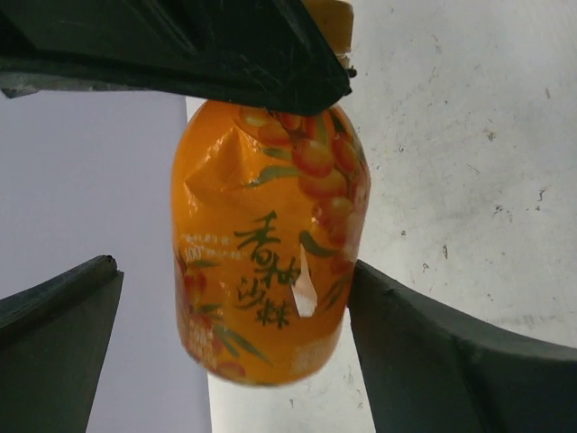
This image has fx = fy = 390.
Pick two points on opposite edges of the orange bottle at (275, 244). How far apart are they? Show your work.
Real span ≈ 5.6 cm
Opposite edges: (173, 241), (358, 248)
Apparent span = sqrt((358 - 173)^2 + (248 - 241)^2) = 185 px
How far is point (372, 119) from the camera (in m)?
0.393
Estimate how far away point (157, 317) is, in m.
0.739
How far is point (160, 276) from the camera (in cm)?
76.3
